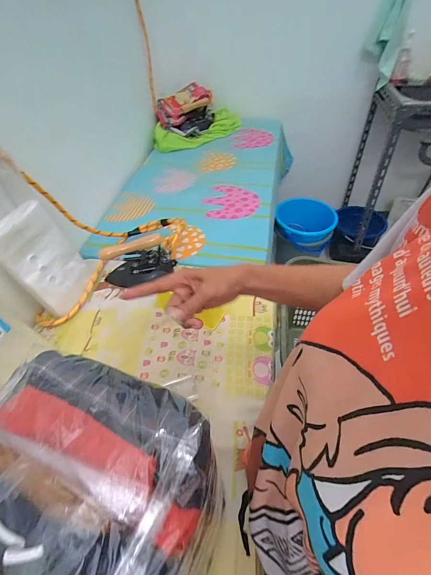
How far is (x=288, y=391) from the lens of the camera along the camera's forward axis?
0.32 meters

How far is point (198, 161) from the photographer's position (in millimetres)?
1323

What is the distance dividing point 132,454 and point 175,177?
121.7cm

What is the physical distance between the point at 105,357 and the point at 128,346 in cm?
5.5

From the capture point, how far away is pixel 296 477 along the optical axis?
25.5 cm

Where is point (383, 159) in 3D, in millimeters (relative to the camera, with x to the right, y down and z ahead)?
(780, -593, 1359)

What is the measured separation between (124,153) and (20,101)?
495mm

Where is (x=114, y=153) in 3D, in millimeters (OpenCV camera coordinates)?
(-519, -686, 1503)

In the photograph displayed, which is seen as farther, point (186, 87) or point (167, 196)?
point (186, 87)

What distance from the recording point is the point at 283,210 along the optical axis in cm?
154.3

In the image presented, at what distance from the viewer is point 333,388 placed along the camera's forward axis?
0.794ft

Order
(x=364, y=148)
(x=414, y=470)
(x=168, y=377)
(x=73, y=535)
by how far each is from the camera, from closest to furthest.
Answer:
(x=414, y=470)
(x=73, y=535)
(x=168, y=377)
(x=364, y=148)

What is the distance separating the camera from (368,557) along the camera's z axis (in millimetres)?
170

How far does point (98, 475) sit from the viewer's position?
0.23 m

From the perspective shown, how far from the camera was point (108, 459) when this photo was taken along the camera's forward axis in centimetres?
23.7

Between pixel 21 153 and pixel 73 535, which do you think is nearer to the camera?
pixel 73 535

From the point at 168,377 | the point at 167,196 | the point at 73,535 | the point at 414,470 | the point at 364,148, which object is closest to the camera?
the point at 414,470

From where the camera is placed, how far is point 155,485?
0.749 feet

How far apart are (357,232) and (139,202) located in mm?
1236

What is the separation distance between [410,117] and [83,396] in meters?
1.56

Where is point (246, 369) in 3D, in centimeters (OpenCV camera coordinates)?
(6.7, 17.9, 63.9)

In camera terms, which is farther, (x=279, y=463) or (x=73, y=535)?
(x=279, y=463)

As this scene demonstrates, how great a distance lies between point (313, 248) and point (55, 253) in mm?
1357
